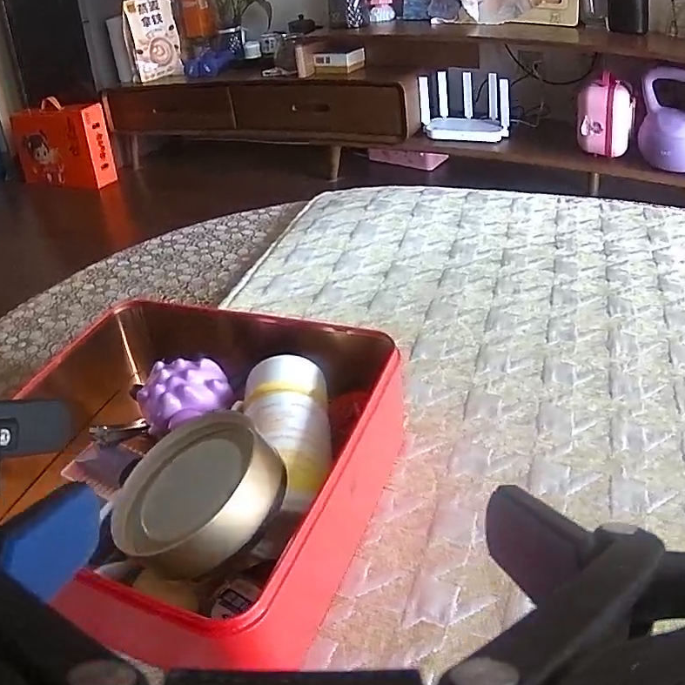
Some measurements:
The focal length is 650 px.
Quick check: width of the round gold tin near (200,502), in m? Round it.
0.07 m
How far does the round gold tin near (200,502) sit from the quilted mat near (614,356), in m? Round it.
0.29 m
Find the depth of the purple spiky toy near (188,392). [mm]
333 mm
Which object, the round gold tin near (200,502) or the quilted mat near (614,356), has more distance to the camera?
the quilted mat
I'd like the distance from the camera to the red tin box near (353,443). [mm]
271 mm
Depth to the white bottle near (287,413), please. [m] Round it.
0.31 m
